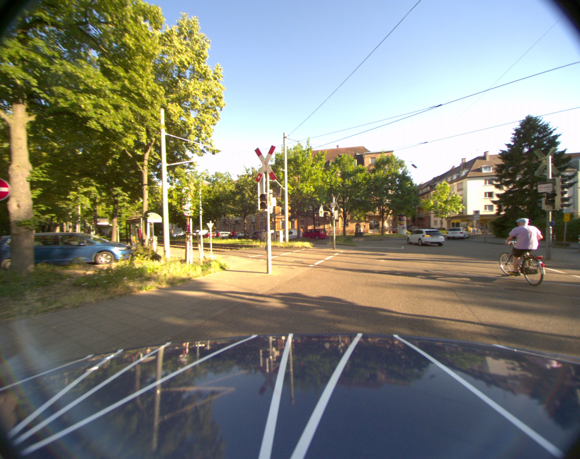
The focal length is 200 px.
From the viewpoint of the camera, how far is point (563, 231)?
1967cm

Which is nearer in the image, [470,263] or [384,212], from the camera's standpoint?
[470,263]

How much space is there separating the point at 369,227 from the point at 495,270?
1933 inches

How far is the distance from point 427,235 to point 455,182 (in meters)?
44.4

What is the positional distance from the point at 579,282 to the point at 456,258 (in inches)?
175

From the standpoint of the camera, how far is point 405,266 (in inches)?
334

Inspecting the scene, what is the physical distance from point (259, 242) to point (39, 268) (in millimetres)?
14347

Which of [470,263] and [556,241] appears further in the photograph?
[556,241]

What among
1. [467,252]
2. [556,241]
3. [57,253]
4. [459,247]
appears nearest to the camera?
[57,253]

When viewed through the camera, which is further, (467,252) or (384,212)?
(384,212)

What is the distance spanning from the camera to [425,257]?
1093 cm

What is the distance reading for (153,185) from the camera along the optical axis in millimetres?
17392

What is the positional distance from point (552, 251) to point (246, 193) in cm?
3333

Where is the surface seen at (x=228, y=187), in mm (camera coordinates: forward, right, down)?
(40503, -12541, -8679)

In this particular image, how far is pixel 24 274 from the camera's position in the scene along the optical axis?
653 cm

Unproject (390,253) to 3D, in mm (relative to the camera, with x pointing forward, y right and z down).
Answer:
(12860, 6260, 1338)

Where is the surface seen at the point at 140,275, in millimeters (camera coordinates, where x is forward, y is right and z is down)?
(6695, -4962, 1420)

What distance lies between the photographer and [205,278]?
7282mm

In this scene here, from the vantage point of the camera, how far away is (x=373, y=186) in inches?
1226

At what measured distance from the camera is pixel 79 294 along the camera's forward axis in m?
5.34

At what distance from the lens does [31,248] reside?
6775 millimetres

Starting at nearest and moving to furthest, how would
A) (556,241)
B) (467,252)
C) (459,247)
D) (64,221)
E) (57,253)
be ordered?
(57,253) < (467,252) < (459,247) < (556,241) < (64,221)

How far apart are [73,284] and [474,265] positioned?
1444 cm
